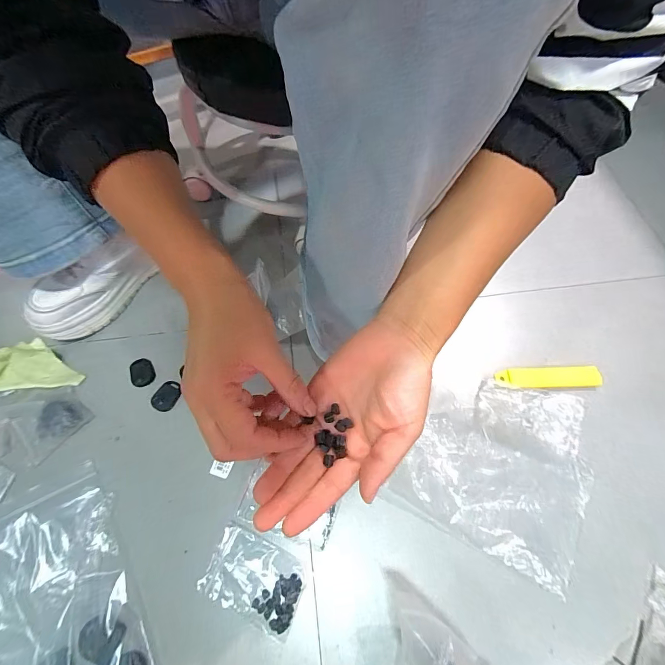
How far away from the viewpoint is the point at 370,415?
9.09 inches

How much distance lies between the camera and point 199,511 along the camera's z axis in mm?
388

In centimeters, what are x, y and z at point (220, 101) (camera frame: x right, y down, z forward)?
(-12.6, -25.8, 38.8)

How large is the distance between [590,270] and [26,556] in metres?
0.810

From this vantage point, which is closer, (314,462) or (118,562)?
(314,462)

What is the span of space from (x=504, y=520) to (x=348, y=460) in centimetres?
25.9

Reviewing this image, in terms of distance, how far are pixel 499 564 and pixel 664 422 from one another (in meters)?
0.276

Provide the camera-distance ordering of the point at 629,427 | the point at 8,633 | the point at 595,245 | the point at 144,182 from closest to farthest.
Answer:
the point at 144,182
the point at 8,633
the point at 629,427
the point at 595,245

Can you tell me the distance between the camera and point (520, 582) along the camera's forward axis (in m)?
0.364

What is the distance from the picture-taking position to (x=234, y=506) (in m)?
0.389

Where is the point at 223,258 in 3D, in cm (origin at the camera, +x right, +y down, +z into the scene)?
(-7.1, -4.8, 22.7)

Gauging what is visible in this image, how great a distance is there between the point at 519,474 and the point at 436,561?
133 mm

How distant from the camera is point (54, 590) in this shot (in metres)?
0.339

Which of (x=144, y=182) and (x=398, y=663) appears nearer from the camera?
(x=144, y=182)

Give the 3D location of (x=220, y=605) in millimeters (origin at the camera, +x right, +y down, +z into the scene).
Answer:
(-113, 275, 351)

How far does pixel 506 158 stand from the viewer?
0.213 metres

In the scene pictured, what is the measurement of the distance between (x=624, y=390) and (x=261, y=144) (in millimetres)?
704

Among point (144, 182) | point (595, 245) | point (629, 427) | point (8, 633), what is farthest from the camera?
point (595, 245)

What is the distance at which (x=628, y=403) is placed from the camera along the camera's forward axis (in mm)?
447

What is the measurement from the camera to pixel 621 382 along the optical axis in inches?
18.10

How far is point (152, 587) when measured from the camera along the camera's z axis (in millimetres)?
349

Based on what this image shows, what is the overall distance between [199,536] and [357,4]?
1.465ft

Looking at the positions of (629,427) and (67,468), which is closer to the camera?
(67,468)
